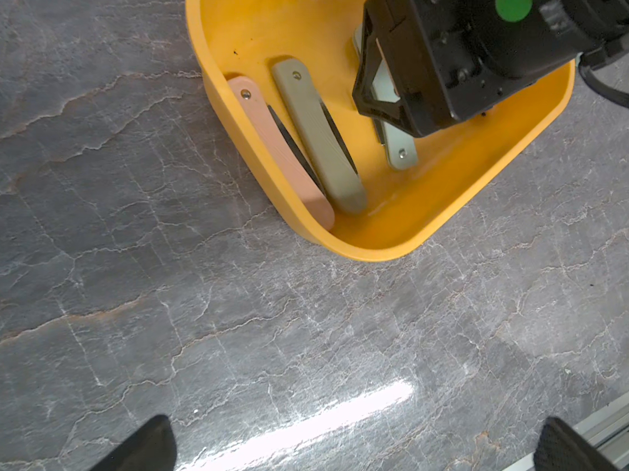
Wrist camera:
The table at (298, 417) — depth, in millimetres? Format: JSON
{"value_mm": 232}
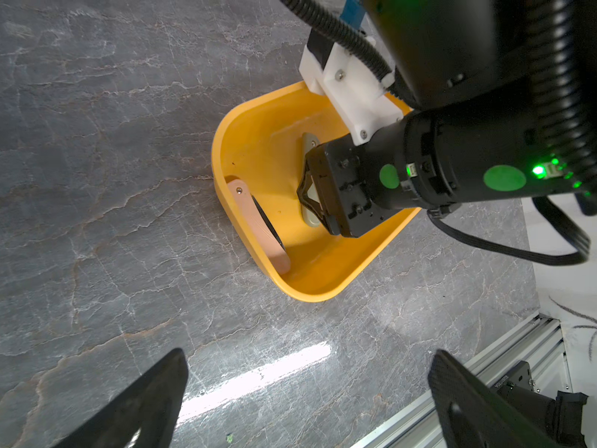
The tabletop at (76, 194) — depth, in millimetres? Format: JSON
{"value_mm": 192}
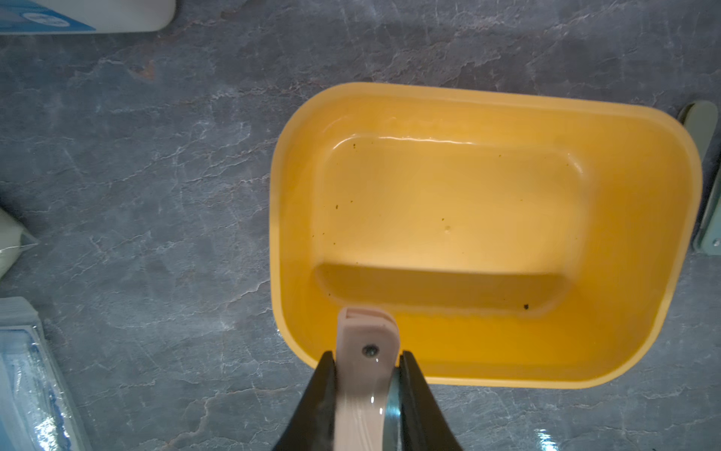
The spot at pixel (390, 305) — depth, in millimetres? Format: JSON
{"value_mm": 215}
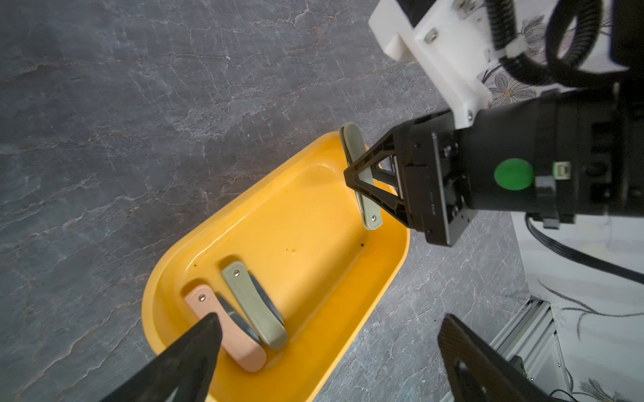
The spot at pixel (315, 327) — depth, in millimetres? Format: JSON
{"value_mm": 248}
